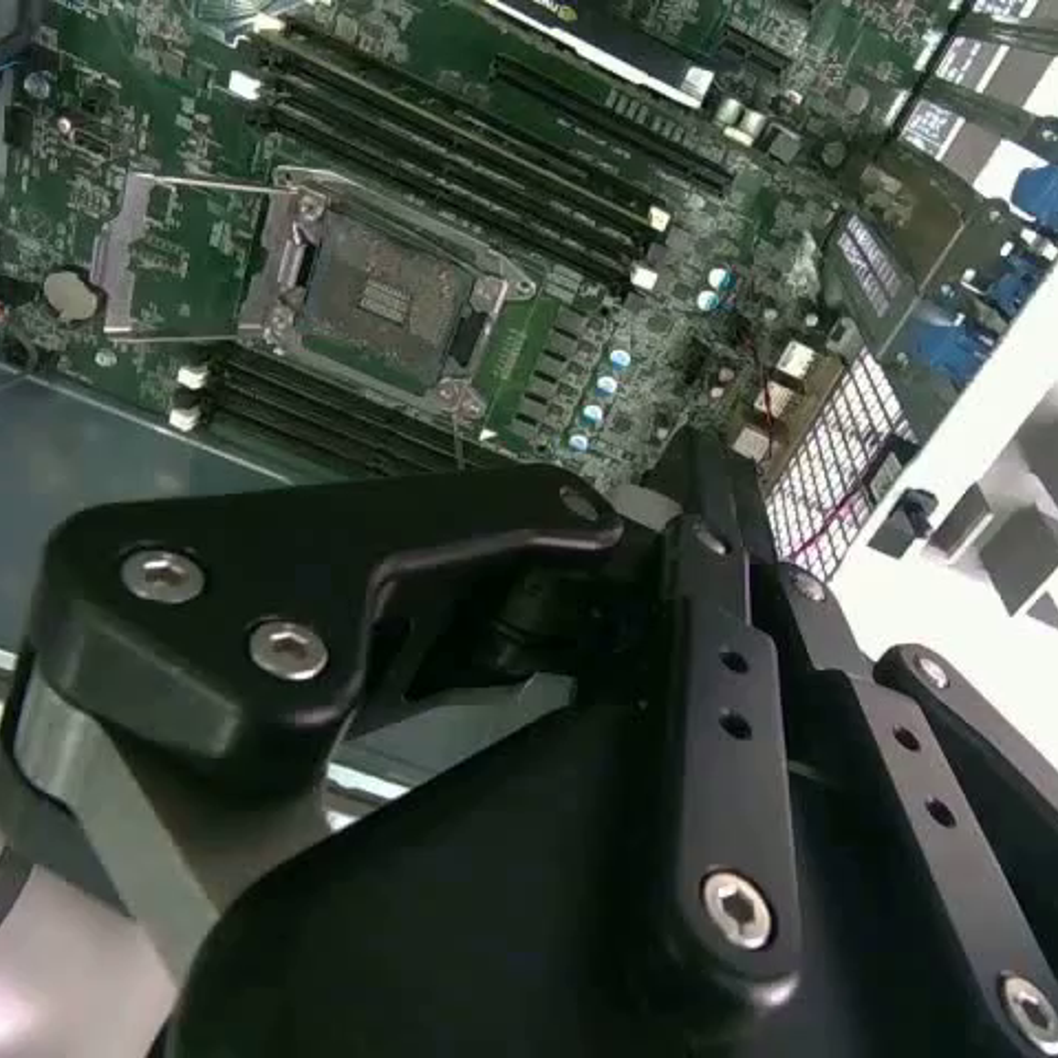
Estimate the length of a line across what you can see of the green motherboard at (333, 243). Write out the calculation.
Real span ≈ 31.5 cm
Edge pixels: (7, 243), (825, 243)
Span in pixels = 825 - 7 = 818 px
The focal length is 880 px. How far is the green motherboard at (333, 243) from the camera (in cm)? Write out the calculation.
Depth = focal length × real span / span in pixels = 880 × 31.5 / 818 = 33.9 cm
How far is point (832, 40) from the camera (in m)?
0.288
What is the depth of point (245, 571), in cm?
7.6
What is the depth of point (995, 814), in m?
0.101
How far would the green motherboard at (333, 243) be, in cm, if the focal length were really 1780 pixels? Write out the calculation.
Depth = focal length × real span / span in pixels = 1780 × 31.5 / 818 = 68.5 cm
